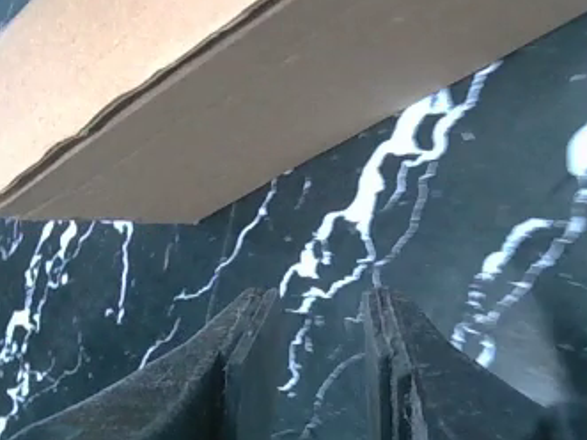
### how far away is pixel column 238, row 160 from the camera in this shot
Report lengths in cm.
It's 23.4 cm away.

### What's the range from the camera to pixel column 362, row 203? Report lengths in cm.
The camera is 24.2 cm from pixel column 362, row 203.

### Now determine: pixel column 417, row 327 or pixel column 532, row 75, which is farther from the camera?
Pixel column 532, row 75, it's more distant.

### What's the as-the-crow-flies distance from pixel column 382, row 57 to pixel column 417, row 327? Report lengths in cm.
~9.4 cm

